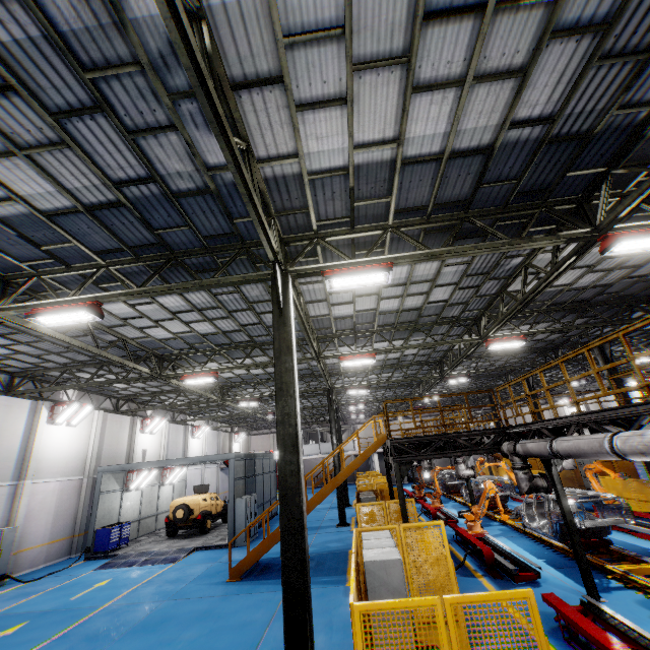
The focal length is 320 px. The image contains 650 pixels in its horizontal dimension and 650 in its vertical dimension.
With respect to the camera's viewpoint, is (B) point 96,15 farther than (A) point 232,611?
No

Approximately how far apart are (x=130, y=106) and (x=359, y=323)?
11004mm

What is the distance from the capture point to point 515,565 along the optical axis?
10156 millimetres

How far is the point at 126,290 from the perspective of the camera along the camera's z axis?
8.25m

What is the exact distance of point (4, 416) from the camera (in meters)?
15.5

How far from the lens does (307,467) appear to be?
48.6 metres

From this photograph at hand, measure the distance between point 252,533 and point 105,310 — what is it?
14.0m

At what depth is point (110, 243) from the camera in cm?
804

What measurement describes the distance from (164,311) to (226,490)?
35.8m

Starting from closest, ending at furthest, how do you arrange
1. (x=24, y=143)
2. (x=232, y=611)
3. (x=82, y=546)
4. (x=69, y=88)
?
1. (x=69, y=88)
2. (x=24, y=143)
3. (x=232, y=611)
4. (x=82, y=546)

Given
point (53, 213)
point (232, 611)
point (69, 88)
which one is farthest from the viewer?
point (232, 611)

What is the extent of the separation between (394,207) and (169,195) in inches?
198

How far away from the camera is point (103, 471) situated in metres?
18.5

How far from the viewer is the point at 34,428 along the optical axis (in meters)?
16.8

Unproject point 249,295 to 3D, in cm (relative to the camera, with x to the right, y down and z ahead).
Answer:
(-260, -103, 1115)

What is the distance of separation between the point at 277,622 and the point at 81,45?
40.2 ft

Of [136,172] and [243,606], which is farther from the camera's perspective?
[243,606]

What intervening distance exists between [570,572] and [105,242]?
15.8m

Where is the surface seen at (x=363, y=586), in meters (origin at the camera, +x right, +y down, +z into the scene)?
(0.81, 5.59, 6.95)

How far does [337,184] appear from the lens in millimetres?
6980

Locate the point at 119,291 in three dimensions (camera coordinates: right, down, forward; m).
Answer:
(-5.23, -0.84, 8.26)

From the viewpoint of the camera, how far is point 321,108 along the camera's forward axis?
211 inches

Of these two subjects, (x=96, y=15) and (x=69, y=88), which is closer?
(x=96, y=15)
